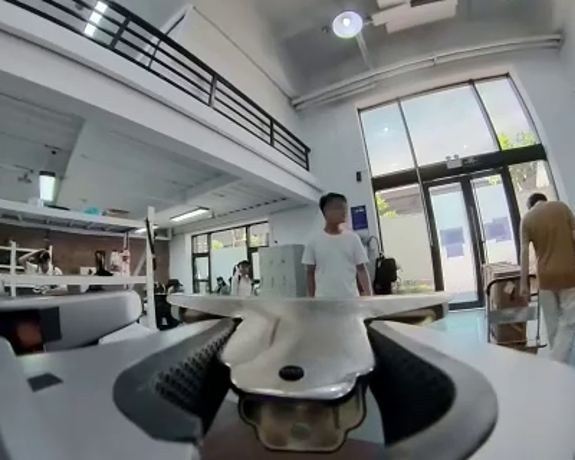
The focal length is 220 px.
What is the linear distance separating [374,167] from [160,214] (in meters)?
4.81

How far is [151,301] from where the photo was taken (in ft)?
5.06

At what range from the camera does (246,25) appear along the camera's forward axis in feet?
10.04

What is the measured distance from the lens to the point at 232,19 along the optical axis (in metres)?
2.79

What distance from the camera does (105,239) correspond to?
16.670 feet

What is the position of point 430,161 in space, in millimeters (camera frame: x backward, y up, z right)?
(-3590, 1303, 2779)

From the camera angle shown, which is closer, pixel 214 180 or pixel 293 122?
pixel 214 180

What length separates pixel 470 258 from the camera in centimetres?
317.4

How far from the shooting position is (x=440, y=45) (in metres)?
2.94

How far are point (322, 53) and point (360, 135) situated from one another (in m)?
2.22

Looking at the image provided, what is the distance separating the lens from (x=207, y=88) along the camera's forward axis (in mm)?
2435

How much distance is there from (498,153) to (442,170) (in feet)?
3.88

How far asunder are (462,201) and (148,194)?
5858 millimetres

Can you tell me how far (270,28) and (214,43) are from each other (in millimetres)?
1590

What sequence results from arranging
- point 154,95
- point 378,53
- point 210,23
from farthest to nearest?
point 378,53 → point 210,23 → point 154,95

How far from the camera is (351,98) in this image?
4.28 m

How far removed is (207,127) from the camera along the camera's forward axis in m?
2.10

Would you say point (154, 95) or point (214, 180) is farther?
point (214, 180)

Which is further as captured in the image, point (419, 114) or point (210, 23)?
point (419, 114)

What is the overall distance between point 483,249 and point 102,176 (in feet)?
21.07

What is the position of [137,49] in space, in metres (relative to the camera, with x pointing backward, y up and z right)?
(-1.548, 1.802, -1.573)

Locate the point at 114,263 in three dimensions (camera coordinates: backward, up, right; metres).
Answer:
(-1.619, -0.313, -1.506)

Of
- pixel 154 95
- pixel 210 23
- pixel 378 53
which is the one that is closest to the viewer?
pixel 154 95
